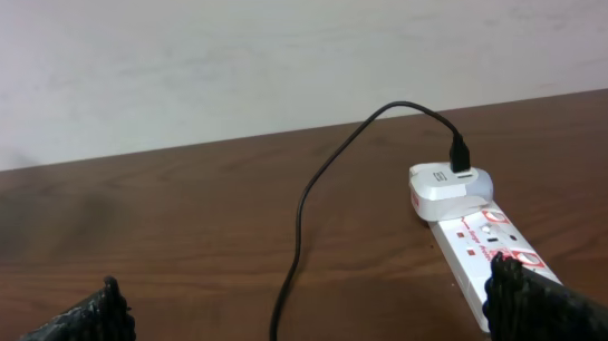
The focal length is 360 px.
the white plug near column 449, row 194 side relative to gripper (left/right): right
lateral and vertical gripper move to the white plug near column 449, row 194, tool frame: 135 mm right and 77 mm down
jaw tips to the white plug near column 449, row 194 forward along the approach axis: 214 mm
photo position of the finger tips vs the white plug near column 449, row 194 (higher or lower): lower
